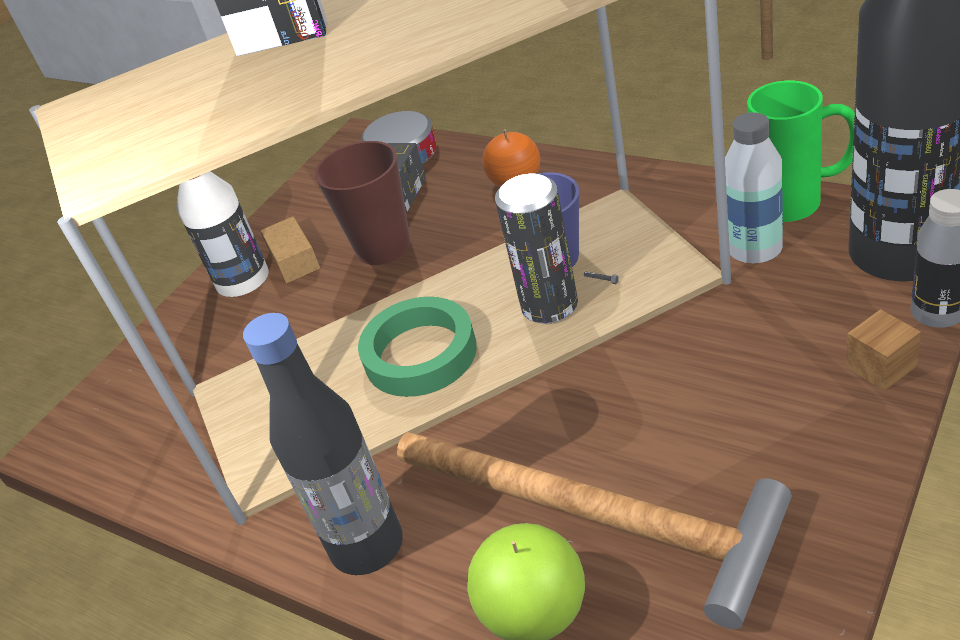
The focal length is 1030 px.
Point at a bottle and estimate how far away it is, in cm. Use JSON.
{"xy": [221, 235], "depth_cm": 102.2}
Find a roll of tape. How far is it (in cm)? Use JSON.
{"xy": [429, 370], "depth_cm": 88.4}
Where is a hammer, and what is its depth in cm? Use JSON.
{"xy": [631, 516], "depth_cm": 74.2}
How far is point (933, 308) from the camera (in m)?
0.834
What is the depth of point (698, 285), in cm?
93.0
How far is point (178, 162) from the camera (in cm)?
66.3
